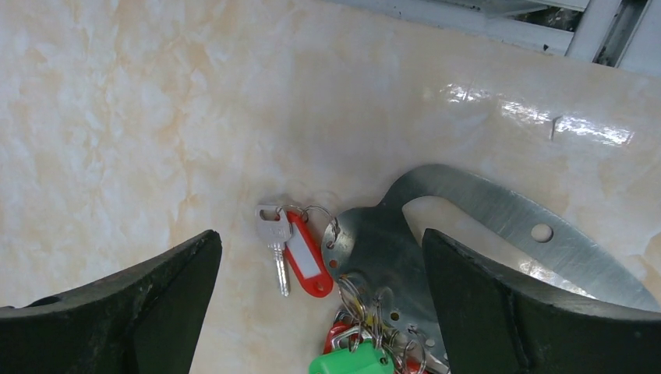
lateral gap to the red-headed key located at (304,251): left: 1.0 centimeters
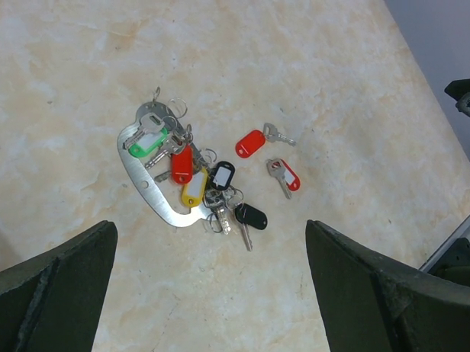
lateral gap to the red tag located at (253,141): right: 5.3 centimeters
